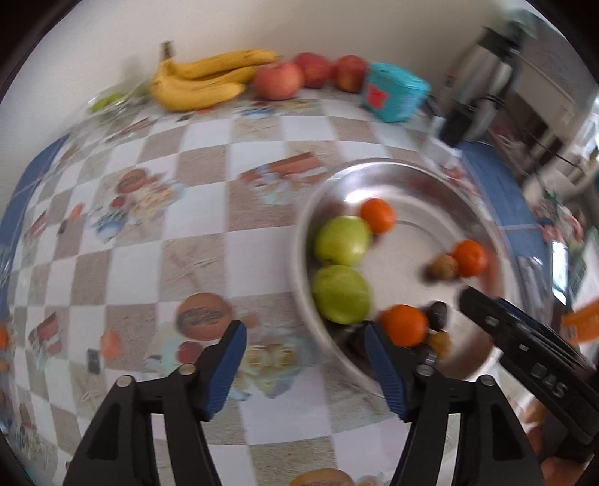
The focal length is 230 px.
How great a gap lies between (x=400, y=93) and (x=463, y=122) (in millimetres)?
100

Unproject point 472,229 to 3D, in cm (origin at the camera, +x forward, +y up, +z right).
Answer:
(21.3, 3.9, 19.6)

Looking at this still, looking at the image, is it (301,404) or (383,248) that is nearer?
(301,404)

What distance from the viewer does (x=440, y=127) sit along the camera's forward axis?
0.243 m

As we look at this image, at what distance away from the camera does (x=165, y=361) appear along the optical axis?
15.1 cm

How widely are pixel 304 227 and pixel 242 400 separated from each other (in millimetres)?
142

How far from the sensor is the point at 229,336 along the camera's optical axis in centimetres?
9.4

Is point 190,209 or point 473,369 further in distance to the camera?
point 190,209

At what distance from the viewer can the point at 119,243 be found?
0.185 m

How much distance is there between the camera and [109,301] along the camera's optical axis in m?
0.162

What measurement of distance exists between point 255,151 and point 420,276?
8.84 inches

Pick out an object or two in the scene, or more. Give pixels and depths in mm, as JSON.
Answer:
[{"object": "wall-edge bananas", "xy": [202, 80], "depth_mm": 272}]

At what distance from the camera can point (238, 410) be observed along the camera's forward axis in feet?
0.479

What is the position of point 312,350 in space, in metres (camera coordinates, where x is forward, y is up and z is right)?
(0.170, -0.067, 0.007)

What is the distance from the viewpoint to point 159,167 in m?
0.223

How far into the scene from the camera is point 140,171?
0.220 m

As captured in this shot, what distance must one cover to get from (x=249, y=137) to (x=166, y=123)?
152 mm

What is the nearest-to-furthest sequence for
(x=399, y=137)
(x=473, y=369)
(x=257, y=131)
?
1. (x=473, y=369)
2. (x=257, y=131)
3. (x=399, y=137)
